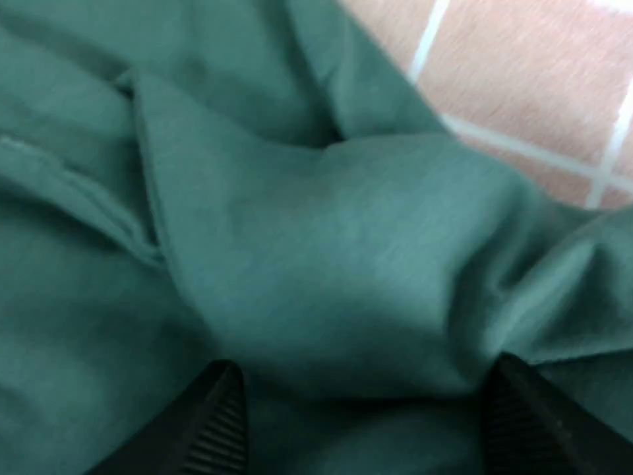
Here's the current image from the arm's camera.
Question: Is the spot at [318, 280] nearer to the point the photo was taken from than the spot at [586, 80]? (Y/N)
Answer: Y.

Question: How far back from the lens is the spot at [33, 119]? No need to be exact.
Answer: Approximately 6 inches.

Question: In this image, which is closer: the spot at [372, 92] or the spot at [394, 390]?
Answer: The spot at [394, 390].

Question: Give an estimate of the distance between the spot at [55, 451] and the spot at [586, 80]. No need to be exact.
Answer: Approximately 6 inches.

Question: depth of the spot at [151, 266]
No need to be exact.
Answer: Approximately 5 inches.

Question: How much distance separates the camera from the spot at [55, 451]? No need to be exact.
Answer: Approximately 5 inches.

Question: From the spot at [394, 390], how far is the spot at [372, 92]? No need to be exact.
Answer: Approximately 3 inches.

